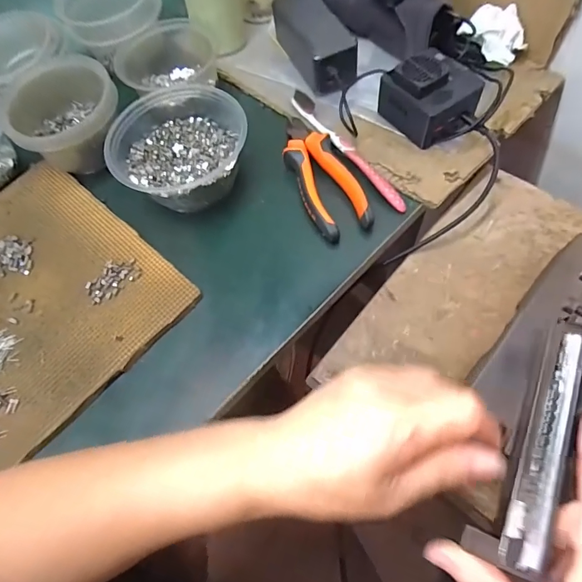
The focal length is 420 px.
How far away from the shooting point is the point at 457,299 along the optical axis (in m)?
0.384

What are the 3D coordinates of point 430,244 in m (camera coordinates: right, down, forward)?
(0.138, -0.046, 0.411)

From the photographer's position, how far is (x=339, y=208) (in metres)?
0.418

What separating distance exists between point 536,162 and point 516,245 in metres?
0.237

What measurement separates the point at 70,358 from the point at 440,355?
32.4cm

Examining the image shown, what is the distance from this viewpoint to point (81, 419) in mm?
347

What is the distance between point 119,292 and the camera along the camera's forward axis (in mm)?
388

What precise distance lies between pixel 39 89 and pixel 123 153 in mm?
137

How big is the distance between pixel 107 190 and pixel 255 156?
0.544 ft

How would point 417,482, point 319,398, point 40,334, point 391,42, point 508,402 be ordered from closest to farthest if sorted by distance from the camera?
point 417,482 → point 319,398 → point 508,402 → point 40,334 → point 391,42

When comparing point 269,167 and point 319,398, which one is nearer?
point 319,398

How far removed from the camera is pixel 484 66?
1.496 ft

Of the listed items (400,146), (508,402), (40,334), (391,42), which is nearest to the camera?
(508,402)

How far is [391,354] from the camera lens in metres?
0.366

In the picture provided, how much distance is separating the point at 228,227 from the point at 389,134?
0.199m

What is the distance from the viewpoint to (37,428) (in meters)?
0.340

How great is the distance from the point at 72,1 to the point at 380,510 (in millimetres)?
616

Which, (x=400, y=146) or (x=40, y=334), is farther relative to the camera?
(x=400, y=146)

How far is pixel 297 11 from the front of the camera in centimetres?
45.1

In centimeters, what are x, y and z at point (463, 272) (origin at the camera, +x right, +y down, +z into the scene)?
(16.4, -1.7, 39.5)

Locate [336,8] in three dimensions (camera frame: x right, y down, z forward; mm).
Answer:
(54, -337, 496)

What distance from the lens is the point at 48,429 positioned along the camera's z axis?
33.9cm

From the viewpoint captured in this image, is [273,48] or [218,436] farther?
[273,48]
